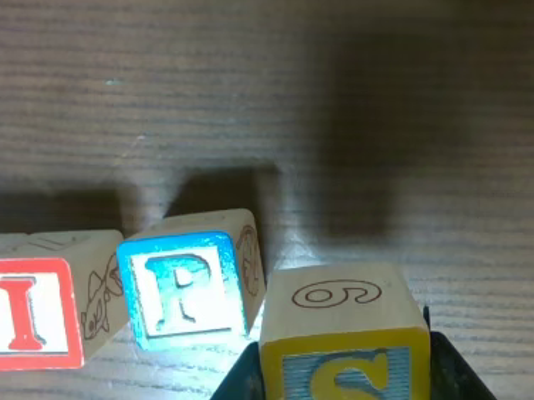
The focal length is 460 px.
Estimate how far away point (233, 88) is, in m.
0.14
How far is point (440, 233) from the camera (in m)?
0.14
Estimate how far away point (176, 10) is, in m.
0.13
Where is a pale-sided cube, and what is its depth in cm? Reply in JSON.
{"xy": [345, 331], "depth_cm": 8.2}
